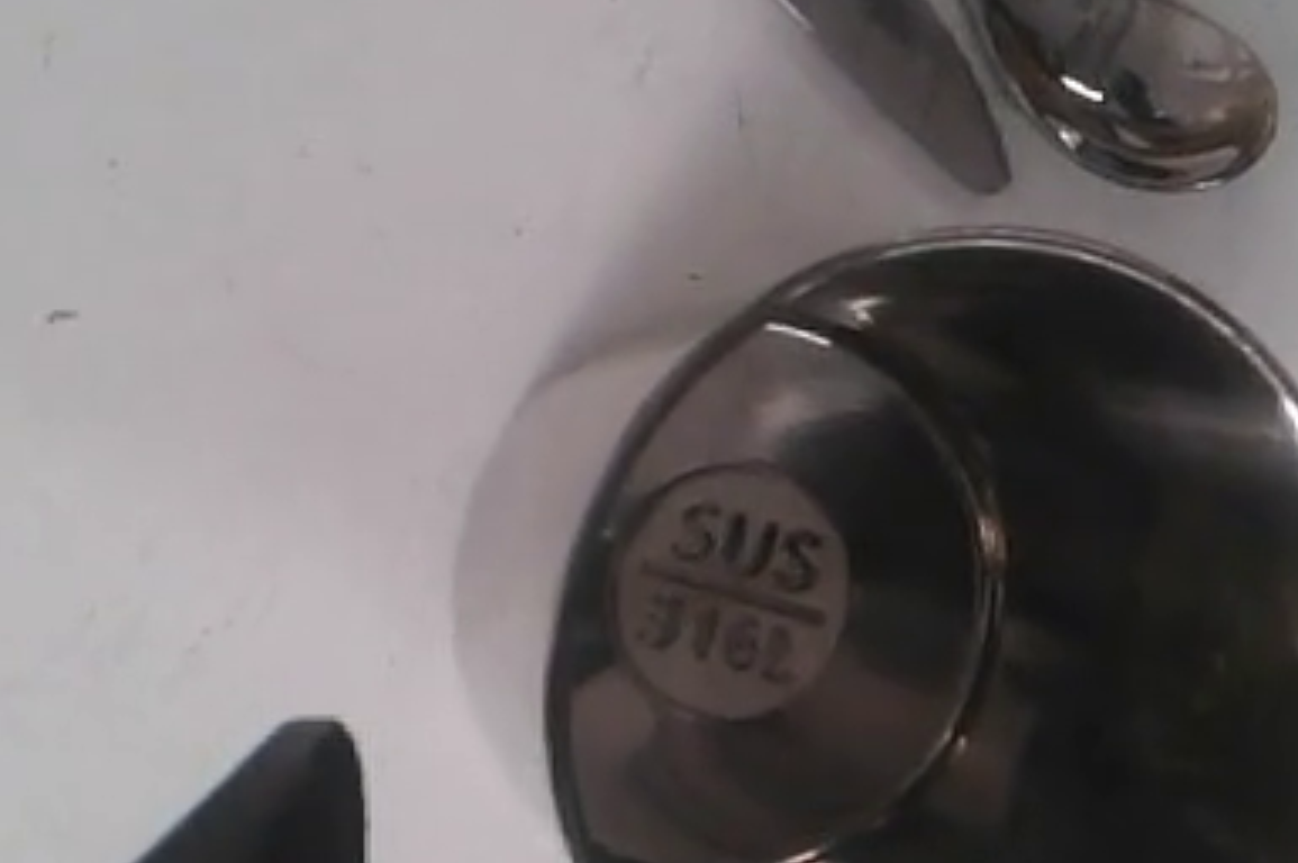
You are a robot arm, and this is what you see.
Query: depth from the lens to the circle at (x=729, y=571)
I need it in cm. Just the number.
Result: 22.4
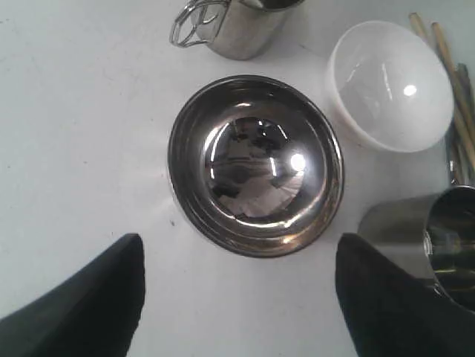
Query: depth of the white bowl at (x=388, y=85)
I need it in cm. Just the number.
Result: 36.0
